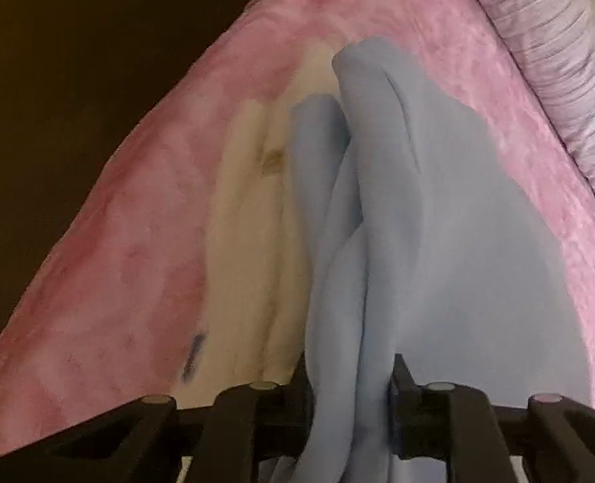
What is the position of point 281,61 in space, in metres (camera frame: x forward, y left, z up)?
(0.298, 0.012, 0.114)

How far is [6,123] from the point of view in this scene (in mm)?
697

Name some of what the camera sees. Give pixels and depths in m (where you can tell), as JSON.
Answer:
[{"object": "pink bed", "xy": [150, 234], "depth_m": 0.218}, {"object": "light blue garment", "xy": [426, 248]}, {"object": "rolled striped duvet", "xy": [577, 69], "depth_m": 0.530}]

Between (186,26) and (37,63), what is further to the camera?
(186,26)

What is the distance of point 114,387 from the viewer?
7.40 inches

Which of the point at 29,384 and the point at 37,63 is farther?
the point at 37,63

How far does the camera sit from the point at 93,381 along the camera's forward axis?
0.18 meters

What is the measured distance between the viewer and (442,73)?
17.15 inches

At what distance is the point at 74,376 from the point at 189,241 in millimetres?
81

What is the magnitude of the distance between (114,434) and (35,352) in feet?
0.40

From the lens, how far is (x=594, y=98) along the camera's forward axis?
544 mm

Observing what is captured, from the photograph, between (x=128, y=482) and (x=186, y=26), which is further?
(x=186, y=26)

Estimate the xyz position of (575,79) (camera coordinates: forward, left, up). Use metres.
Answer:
(0.537, -0.355, 0.215)

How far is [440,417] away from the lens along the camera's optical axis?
97 millimetres

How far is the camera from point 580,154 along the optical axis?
0.61 m

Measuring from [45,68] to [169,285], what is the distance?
2.442 ft

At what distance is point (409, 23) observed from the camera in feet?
1.44
